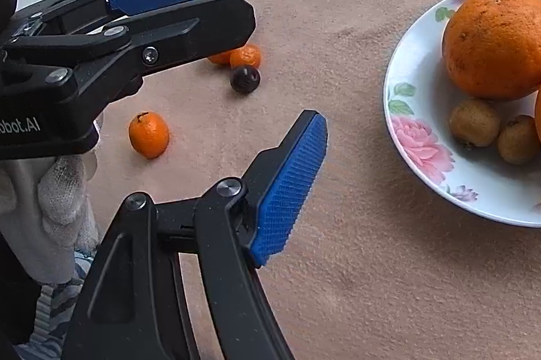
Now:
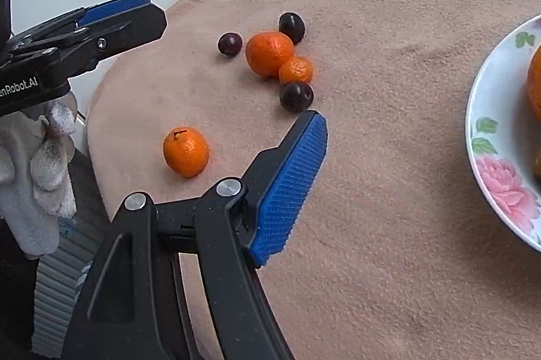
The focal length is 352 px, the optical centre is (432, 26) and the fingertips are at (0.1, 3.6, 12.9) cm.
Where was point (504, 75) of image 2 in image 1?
[423, 45]
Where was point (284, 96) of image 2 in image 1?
[233, 79]
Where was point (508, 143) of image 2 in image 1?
[426, 105]
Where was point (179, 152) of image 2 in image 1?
[142, 134]
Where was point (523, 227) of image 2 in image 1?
[435, 180]
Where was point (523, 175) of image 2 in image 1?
[439, 134]
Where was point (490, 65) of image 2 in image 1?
[410, 38]
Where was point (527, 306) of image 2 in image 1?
[449, 261]
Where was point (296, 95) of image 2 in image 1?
[243, 77]
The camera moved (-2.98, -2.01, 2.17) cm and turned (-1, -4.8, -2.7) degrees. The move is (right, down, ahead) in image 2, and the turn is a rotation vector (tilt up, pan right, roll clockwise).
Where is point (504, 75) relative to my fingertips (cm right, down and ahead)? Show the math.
Match in image 1: (423, 45)
Lens distortion: small
Without the rotation = (423, 45) rotated by (1, 4.8, 2.7) degrees = (452, 39)
Shift in x = 452 - 504 = -52 px
Pixels from centre = 452 - 432 = 20 px
Depth = (focal length * move right - pixels from centre * move ahead) / shift = (352 * (-2.98) - 20 * 2.17) / (-52) = (-1048.96 - 43.4) / (-52) = -1092.36 / (-52) = 21.0 cm
Right of the camera = (x - centre x) * depth / focal length = (504 - 432) * 21.0 / 352 = 4.3 cm
Down from the camera = (y - centre y) * depth / focal length = (75 - 26) * 21.0 / 352 = 2.9 cm
From the fingertips = (right, down, depth) - fingertips = (4.3, 2.9, 21.0) - (0.1, 3.6, 12.9) = (4.2, -0.7, 8.1) cm
Is that point where the fingertips would close? no
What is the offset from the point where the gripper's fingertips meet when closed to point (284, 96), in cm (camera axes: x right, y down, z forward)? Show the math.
Match in image 1: (233, 79)
Lens distortion: large, but it has little effect on this depth
Without the rotation = (233, 79) rotated by (1, 4.8, 2.7) degrees = (269, 62)
Shift in y = 62 - 96 = -34 px
Pixels from centre = 62 - 26 = 36 px
Depth = (focal length * move down - pixels from centre * move ahead) / shift = (352 * (-2.01) - 36 * 2.17) / (-34) = (-707.52 - 78.12) / (-34) = -785.64 / (-34) = 23.1 cm
Right of the camera ~ -10.6 cm
Down from the camera ~ 5.0 cm
From the fingertips = (right, down, depth) - fingertips = (-10.6, 5.0, 23.1) - (0.1, 3.6, 12.9) = (-10.7, 1.4, 10.2) cm
Is that point where the fingertips would close? no
